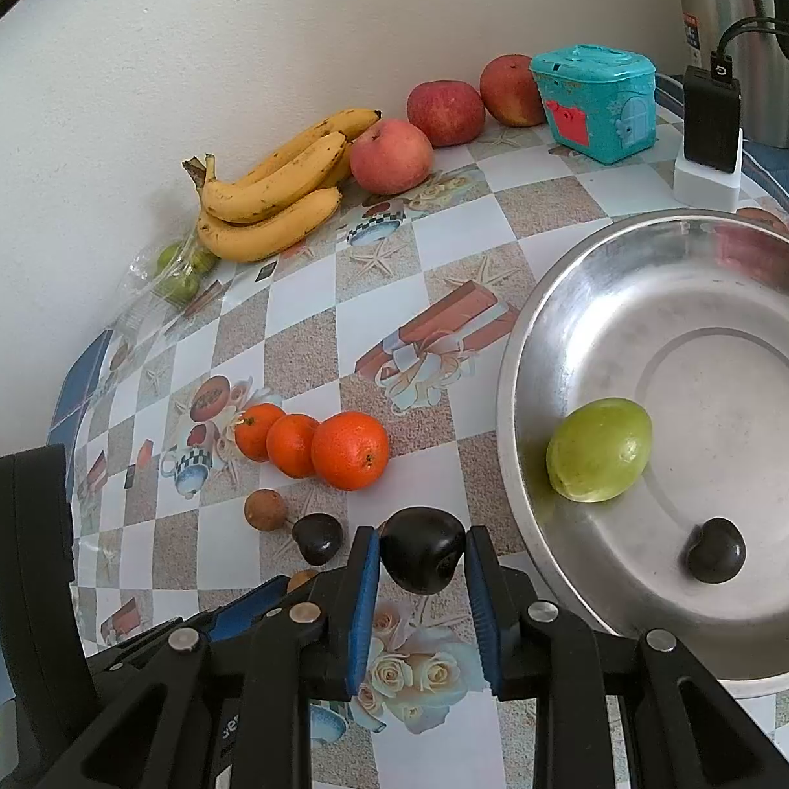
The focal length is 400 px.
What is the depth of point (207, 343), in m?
0.33
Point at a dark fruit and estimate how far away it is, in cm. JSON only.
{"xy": [420, 541], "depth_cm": 11.5}
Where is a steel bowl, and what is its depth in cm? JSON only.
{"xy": [676, 296], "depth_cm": 17.5}
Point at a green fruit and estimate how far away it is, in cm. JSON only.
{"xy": [597, 454], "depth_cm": 13.9}
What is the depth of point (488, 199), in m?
0.25
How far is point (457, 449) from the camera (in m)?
0.20
